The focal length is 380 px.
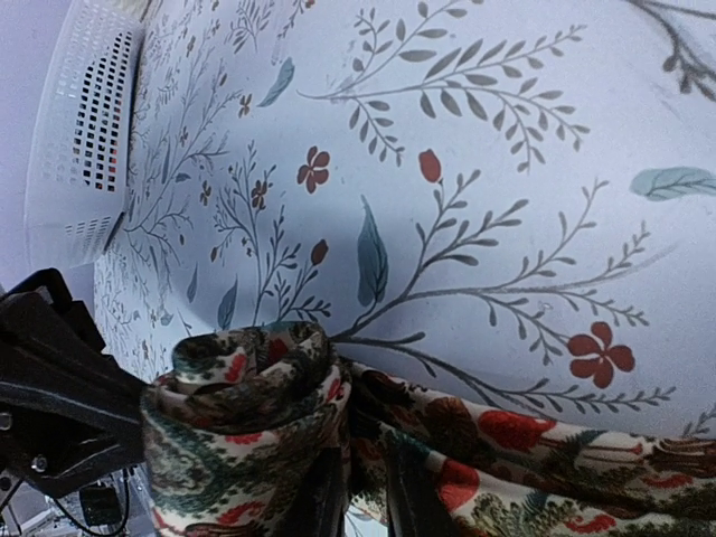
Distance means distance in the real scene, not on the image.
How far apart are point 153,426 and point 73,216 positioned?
321mm

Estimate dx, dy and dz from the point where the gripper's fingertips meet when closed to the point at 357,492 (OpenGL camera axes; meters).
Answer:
(-0.002, -0.017, -0.010)

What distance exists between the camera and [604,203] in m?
0.067

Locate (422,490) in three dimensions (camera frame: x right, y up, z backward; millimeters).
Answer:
(13, -46, -69)

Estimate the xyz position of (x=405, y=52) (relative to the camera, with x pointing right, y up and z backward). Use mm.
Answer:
(14, 64, -102)

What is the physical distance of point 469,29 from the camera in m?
0.087

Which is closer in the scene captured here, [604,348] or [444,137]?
[604,348]

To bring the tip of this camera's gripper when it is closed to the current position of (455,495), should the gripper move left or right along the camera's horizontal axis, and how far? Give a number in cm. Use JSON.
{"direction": "right", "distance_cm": 2.2}

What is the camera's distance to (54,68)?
0.831ft

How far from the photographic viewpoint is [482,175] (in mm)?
87

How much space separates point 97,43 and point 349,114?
39.9cm

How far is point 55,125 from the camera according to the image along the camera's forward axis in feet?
0.846

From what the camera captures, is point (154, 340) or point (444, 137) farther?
point (154, 340)

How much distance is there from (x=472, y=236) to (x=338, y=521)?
7.0cm

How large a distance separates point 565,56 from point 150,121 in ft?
1.087

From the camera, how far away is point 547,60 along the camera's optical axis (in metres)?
0.073

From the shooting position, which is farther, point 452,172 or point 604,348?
point 452,172

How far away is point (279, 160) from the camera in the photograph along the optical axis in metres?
0.144

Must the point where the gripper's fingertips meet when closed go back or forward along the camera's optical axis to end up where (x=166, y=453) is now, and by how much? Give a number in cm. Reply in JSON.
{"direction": "back", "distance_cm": 2.8}

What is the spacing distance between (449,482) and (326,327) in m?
0.064

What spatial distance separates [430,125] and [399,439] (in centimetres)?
8.4

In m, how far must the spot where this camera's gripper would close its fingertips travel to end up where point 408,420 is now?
0.017

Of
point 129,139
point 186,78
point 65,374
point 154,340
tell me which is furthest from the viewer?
point 129,139

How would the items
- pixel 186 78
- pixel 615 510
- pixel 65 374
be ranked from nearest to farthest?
pixel 615 510, pixel 65 374, pixel 186 78

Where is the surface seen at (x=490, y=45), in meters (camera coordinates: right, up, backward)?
(0.034, 0.057, -0.083)

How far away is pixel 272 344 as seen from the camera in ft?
0.320

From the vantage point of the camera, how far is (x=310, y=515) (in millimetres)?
62
